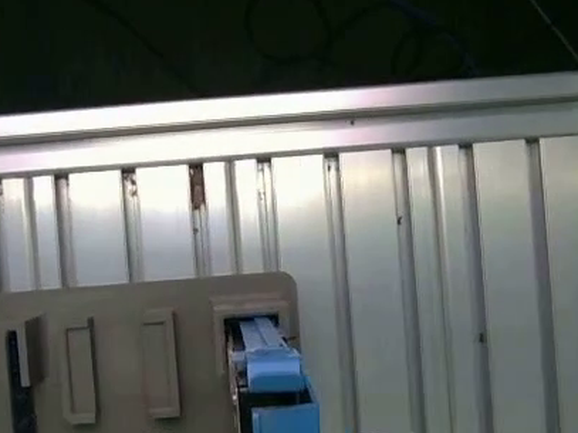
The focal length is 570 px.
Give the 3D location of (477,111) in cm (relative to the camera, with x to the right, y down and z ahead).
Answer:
(10.9, -6.1, 34.4)

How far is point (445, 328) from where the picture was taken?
0.338 metres

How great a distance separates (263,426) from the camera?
16.7 centimetres

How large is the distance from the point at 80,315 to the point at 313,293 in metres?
0.134

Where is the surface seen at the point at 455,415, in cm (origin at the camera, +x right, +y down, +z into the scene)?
(9.6, 11.6, 33.3)

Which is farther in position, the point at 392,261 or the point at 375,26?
the point at 375,26

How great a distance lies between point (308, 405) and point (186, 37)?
107.5 cm

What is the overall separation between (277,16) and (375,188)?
909mm

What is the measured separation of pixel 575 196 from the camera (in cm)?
34.5

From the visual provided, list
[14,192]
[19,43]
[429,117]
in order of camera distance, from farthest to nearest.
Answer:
[19,43], [429,117], [14,192]

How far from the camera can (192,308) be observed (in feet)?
1.025

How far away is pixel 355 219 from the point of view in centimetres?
33.3

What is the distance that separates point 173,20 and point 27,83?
324 millimetres

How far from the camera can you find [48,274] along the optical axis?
1.027 ft

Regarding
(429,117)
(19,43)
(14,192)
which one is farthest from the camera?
(19,43)

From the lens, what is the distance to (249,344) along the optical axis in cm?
21.6

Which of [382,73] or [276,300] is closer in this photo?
[276,300]

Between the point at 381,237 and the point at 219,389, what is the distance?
0.127 metres

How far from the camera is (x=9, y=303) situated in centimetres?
30.3

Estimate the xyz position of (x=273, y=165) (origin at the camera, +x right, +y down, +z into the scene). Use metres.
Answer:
(-0.010, -0.029, 0.330)

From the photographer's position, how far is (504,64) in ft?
3.915

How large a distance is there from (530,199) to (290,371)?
0.759 ft

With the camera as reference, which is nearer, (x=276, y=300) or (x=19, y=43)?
(x=276, y=300)
